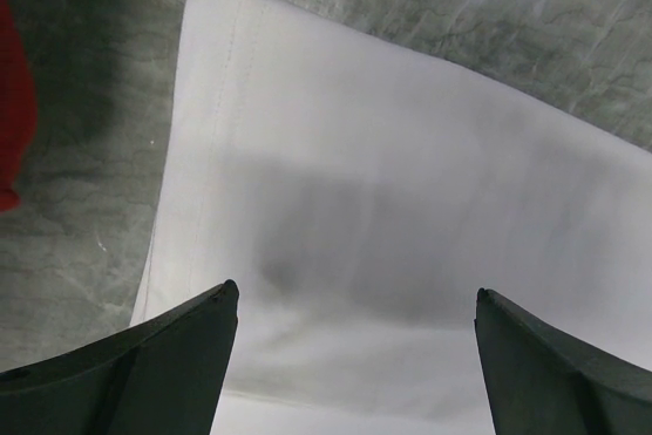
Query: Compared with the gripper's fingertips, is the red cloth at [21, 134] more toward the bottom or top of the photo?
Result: The red cloth at [21, 134] is nearer the top of the photo than the gripper's fingertips.
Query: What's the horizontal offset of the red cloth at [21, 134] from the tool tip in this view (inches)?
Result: Looks like 3in left.
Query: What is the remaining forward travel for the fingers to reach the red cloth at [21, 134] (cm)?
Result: The red cloth at [21, 134]: 1cm.
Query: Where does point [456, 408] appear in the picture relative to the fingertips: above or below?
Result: Point [456, 408] appears below the fingertips in the picture.
